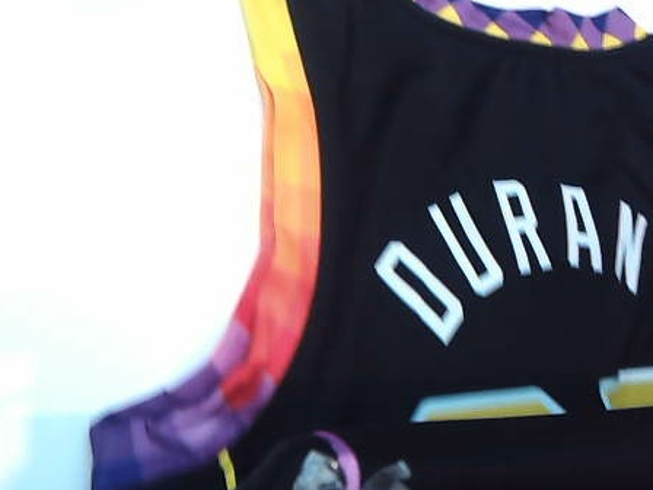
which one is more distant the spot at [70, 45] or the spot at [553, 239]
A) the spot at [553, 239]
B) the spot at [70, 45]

A) the spot at [553, 239]

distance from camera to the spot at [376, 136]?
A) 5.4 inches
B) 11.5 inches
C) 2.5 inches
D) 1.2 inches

B) 11.5 inches

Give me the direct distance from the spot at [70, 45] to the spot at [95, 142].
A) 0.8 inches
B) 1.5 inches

B) 1.5 inches

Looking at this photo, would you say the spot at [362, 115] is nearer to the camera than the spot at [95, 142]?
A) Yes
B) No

B) No

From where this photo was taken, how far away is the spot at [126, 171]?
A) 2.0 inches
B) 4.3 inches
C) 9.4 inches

C) 9.4 inches

